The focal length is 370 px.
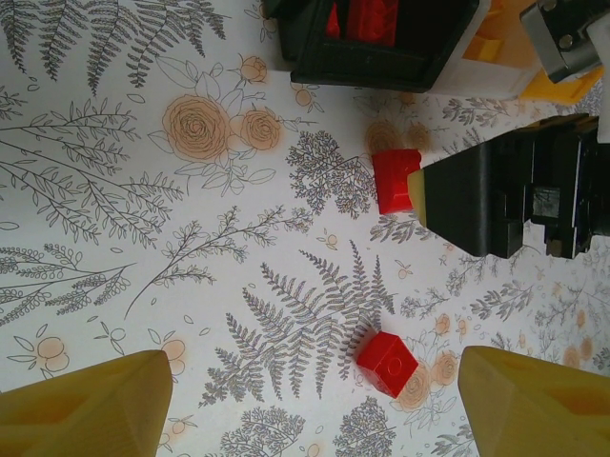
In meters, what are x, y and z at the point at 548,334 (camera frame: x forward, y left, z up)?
(0.409, -0.268, -0.118)

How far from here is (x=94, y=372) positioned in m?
0.08

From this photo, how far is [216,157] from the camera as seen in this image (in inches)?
8.91

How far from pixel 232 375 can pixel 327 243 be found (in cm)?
10.7

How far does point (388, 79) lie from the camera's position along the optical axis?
0.26 meters

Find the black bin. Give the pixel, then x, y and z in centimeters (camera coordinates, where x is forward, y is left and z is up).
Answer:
[380, 57], at (24.3, -4.8, 11.3)

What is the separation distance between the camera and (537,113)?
1.387ft

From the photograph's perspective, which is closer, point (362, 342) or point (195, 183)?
point (195, 183)

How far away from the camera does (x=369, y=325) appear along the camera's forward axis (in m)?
0.28

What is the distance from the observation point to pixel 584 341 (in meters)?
0.45

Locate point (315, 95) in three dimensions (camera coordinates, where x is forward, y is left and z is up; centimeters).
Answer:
(26.6, -0.5, 9.6)

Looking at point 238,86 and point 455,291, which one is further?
point 455,291

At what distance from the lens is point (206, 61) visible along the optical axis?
8.89 inches

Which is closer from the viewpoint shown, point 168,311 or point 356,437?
point 168,311

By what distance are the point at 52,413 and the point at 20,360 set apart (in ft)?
0.44

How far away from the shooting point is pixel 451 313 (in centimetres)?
32.8

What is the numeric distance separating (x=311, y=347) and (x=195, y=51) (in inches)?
7.98

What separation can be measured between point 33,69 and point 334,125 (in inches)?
7.07
